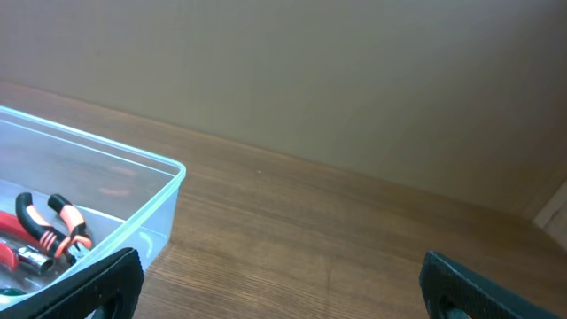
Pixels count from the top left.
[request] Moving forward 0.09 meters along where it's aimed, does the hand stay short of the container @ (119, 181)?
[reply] Yes.
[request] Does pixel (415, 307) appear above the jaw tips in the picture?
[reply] No.
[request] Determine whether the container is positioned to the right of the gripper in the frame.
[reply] No.
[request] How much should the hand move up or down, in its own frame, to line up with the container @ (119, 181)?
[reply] 0.090 meters down.
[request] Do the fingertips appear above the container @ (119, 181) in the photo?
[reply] No.
